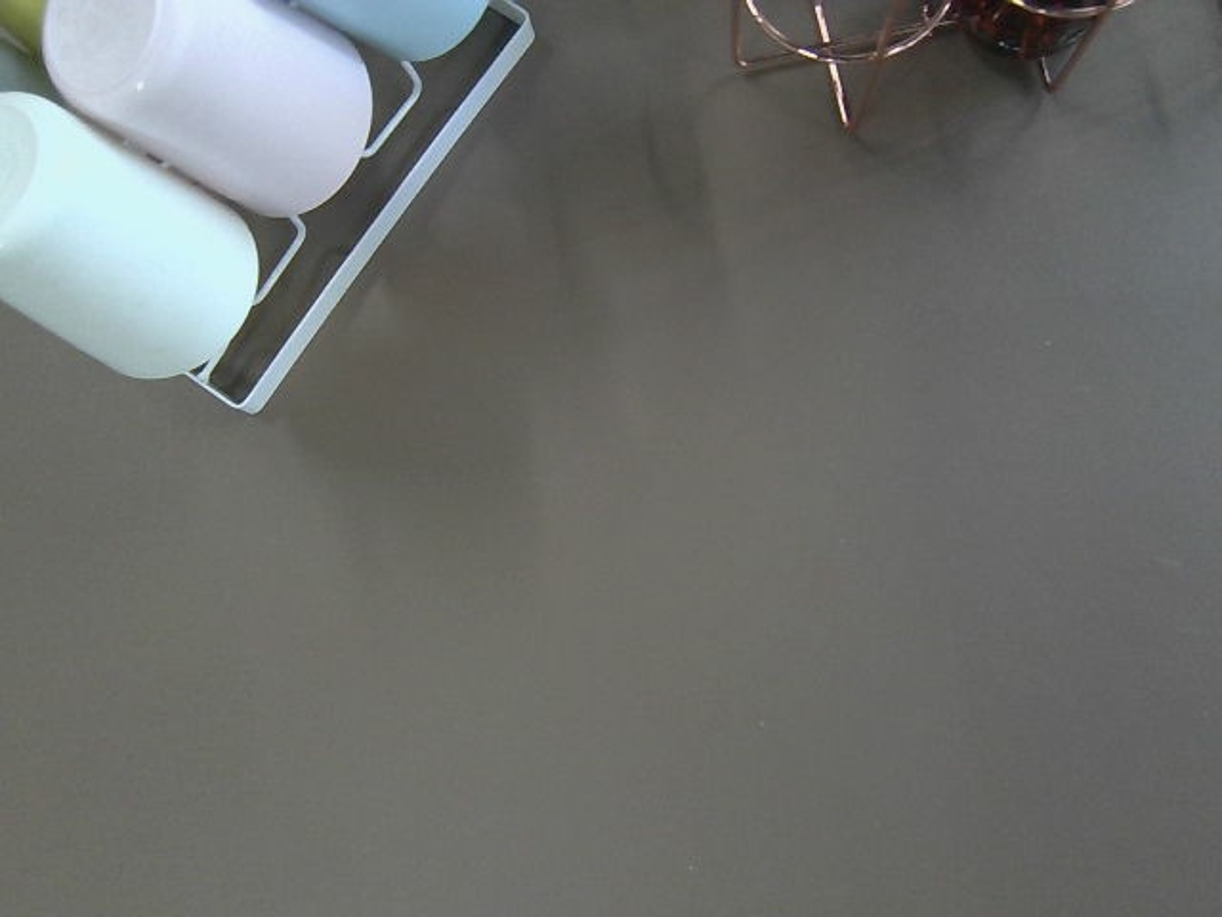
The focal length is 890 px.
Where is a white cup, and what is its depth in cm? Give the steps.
Pixel: (128, 262)
Edge pixels: (50, 329), (148, 163)
Size in the image = sqrt((148 - 50)**2 + (329 - 163)**2) = 193 px
Actual size ~ 6.2 cm
Depth = focal length * actual size / size in the image = 890 * 6.2 / 193 = 28.6 cm
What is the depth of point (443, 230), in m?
0.40
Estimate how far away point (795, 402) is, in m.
0.38
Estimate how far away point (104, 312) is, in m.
0.28
